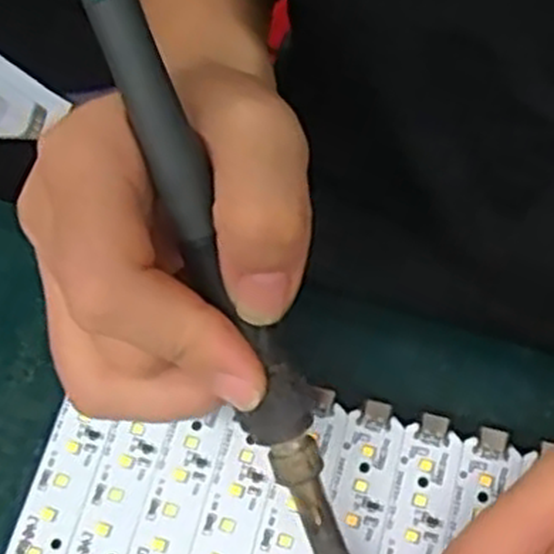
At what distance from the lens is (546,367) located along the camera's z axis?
0.28 meters

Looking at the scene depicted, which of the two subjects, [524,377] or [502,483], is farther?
[524,377]

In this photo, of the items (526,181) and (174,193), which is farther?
(526,181)

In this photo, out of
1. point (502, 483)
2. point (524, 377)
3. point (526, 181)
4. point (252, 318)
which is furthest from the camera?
point (526, 181)

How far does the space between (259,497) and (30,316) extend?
0.11 meters

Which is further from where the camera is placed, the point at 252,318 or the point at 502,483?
the point at 502,483

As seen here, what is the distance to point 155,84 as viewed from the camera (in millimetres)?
207

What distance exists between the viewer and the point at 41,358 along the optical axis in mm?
298

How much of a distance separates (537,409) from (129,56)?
16.4 cm

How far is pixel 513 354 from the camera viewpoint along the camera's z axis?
28.8 centimetres

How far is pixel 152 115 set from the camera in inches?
8.17

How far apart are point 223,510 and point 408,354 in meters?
0.08

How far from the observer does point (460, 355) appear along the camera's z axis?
28.7 centimetres

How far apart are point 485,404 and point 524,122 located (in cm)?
9.1

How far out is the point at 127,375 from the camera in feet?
0.72

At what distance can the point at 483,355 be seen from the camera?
0.944 feet

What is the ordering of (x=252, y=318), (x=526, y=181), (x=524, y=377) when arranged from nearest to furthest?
1. (x=252, y=318)
2. (x=524, y=377)
3. (x=526, y=181)

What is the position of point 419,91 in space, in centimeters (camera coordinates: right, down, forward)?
(4.7, -6.2, 29.0)

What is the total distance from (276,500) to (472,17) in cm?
15.3

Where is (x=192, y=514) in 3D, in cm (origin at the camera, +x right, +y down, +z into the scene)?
(-2.4, 6.8, 25.8)

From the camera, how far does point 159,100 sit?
0.21 meters

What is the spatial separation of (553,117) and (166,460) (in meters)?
0.16

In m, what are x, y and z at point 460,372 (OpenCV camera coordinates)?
(0.059, 0.031, 0.283)
